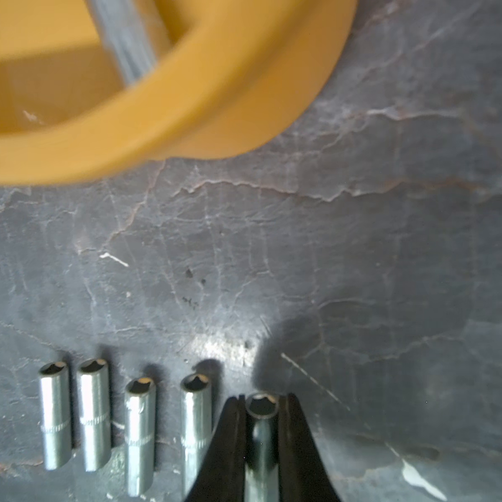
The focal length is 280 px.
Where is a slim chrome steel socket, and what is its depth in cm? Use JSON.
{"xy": [55, 393], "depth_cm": 13.0}
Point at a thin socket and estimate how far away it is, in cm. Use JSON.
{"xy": [94, 370], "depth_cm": 12.1}
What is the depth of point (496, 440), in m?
0.085
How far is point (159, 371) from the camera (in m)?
0.120
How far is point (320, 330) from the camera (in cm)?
9.6
